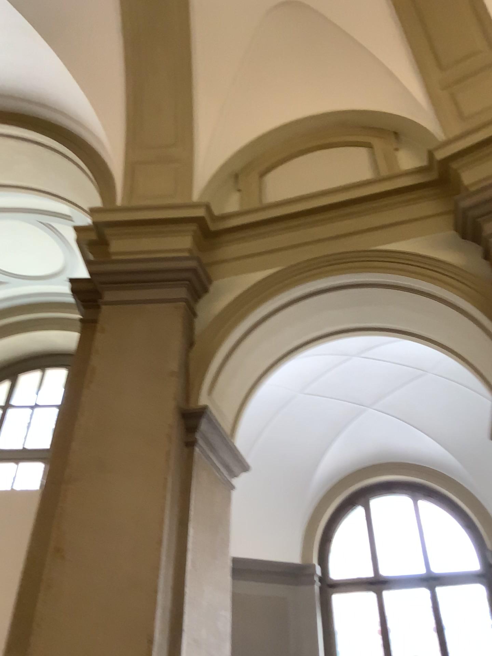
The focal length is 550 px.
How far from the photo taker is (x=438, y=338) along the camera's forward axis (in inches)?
141

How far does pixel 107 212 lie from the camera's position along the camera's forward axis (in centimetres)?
392

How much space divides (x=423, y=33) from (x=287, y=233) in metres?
1.77

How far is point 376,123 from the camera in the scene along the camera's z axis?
4.11m

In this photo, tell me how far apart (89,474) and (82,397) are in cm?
48

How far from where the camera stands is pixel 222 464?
3393 millimetres

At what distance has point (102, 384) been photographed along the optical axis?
10.3 feet

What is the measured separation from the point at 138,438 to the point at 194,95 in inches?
111

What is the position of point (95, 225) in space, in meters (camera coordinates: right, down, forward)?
(-1.09, -0.72, 3.92)

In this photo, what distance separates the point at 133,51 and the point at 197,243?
1741 mm

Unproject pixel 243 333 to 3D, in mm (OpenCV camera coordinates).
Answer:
(-24, 44, 3596)

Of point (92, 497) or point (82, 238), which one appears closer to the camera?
point (92, 497)

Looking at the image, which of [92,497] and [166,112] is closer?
[92,497]

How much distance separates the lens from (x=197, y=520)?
9.83 feet

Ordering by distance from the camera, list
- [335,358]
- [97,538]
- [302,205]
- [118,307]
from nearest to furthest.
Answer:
[97,538] < [118,307] < [302,205] < [335,358]

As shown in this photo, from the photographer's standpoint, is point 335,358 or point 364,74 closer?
point 364,74

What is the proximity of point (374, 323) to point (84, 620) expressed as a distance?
2.47 m

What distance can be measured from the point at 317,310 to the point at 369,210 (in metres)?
0.76

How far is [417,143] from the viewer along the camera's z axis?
388cm

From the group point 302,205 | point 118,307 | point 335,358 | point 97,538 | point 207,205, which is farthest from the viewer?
point 335,358

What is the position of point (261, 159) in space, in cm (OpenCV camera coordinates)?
(12, -135, 441)

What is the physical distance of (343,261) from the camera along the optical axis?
351 cm

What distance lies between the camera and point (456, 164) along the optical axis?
3506mm
